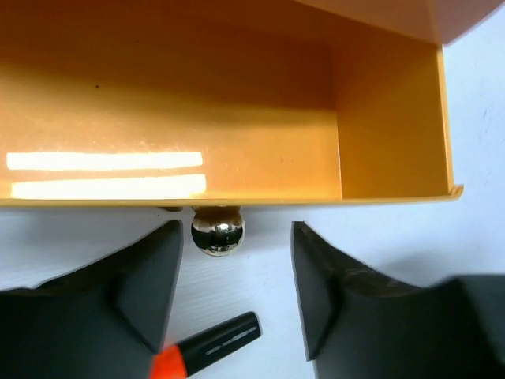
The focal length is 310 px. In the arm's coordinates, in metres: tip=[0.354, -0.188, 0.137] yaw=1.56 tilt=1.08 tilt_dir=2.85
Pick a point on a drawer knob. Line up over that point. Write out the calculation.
Drawer knob: pixel (218, 229)
Where the gripper would land: (235, 227)
Offset right in the image ≈ -0.016 m
Offset up in the image ≈ -0.001 m
Image right, in the arm's axes = (cos(yaw), sin(yaw)) = (cos(1.56), sin(1.56)) = (0.011, 1.000)
Image up, in the arm's axes = (-sin(yaw), cos(yaw)) = (-1.000, 0.011)
Move = offset right × image right + offset up × image up = -0.016 × (0.011, 1.000) + (-0.001) × (-1.000, 0.011) = (0.001, -0.016) m
Goal = tip + move = (0.354, -0.188) + (0.001, -0.016) = (0.355, -0.204) m
Distance to move = √(0.001² + (-0.016)²) = 0.016 m
Lined up before the move (within 0.02 m)? 0.016 < 0.02, so yes
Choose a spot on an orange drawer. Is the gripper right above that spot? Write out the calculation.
Orange drawer: pixel (237, 103)
Where the gripper would land: (235, 227)
Offset right in the image ≈ 0.009 m
Offset up in the image ≈ 0.071 m
Image right, in the arm's axes = (cos(yaw), sin(yaw)) = (cos(1.56), sin(1.56)) = (0.011, 1.000)
Image up, in the arm's axes = (-sin(yaw), cos(yaw)) = (-1.000, 0.011)
Move = offset right × image right + offset up × image up = 0.009 × (0.011, 1.000) + 0.071 × (-1.000, 0.011) = (-0.071, 0.010) m
Goal = tip + move = (0.354, -0.188) + (-0.071, 0.010) = (0.283, -0.178) m
Distance to move = √((-0.071)² + 0.010²) = 0.072 m
Lined up (within 0.02 m)? 0.072 ≥ 0.02, so no
